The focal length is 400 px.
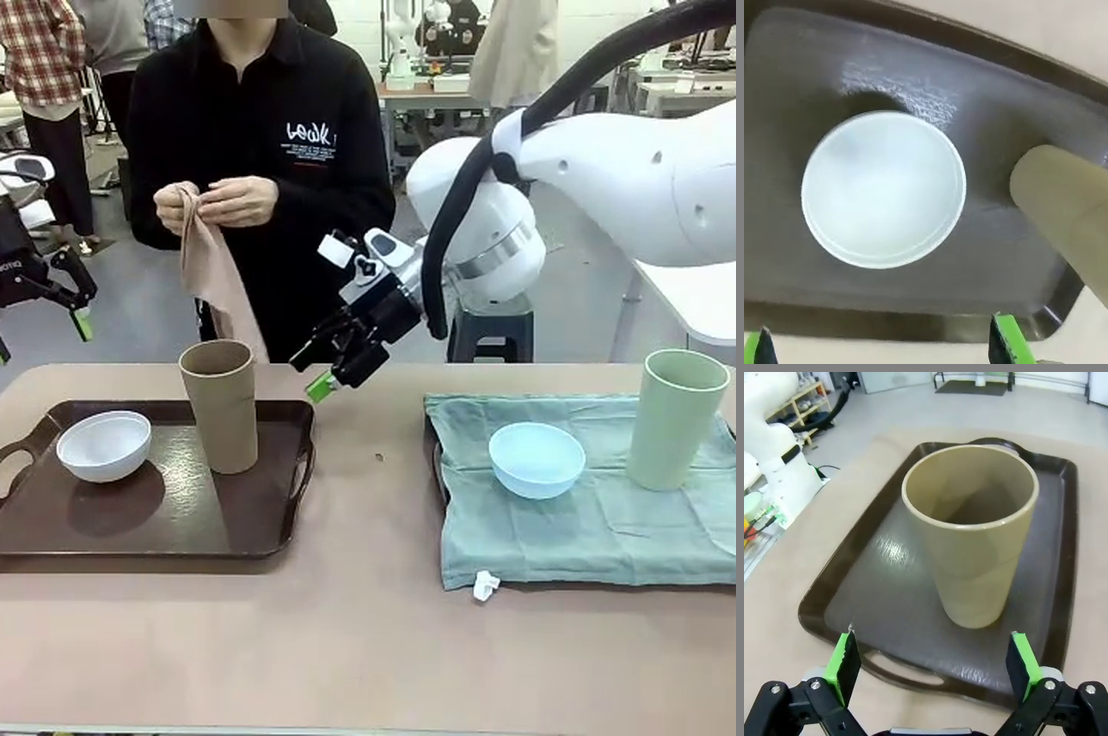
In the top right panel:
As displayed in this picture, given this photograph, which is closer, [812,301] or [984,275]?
[812,301]

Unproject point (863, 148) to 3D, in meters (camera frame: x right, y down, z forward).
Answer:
(-0.047, -0.025, 0.299)

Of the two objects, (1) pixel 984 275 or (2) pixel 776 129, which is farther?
(1) pixel 984 275

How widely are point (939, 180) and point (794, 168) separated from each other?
0.114 meters

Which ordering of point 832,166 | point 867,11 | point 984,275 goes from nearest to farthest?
point 867,11
point 832,166
point 984,275

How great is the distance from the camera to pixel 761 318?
1.071 feet

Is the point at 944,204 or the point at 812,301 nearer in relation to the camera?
the point at 944,204

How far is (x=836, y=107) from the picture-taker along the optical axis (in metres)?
0.292

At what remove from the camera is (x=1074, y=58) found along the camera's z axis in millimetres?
334

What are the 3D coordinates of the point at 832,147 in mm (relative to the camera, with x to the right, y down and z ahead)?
(-70, -27, 293)

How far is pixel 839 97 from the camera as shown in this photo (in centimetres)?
29.0

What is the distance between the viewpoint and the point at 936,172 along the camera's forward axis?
0.305 meters

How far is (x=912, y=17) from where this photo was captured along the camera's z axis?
0.263 meters

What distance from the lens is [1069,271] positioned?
1.408 feet

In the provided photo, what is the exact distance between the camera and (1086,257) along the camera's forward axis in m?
0.243

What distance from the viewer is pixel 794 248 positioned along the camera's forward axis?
12.81 inches

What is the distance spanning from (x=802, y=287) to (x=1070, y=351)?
39.0 cm

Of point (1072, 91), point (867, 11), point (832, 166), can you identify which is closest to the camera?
point (867, 11)

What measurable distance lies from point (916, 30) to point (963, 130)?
9.3cm

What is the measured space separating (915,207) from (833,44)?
139 millimetres

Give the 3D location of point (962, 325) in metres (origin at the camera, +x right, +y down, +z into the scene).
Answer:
(0.040, 0.152, 0.406)

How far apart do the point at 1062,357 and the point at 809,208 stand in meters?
0.437

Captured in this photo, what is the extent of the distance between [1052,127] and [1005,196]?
0.077 meters
